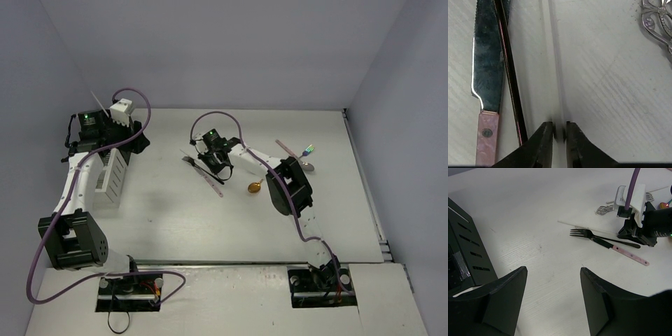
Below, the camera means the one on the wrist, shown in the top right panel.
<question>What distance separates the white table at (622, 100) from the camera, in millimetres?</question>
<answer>About 148 mm from the camera.</answer>
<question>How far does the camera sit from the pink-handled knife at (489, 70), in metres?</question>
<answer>The camera is 0.135 m from the pink-handled knife at (489, 70).</answer>
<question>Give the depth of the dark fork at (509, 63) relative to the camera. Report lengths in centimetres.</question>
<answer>It's about 13.4 cm away.</answer>
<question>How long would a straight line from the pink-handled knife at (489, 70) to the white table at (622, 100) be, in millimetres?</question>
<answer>Looks like 81 mm.</answer>
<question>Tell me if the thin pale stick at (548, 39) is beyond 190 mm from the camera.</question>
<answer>no</answer>
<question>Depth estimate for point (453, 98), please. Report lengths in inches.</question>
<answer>Point (453, 98) sits about 5.6 in away.</answer>
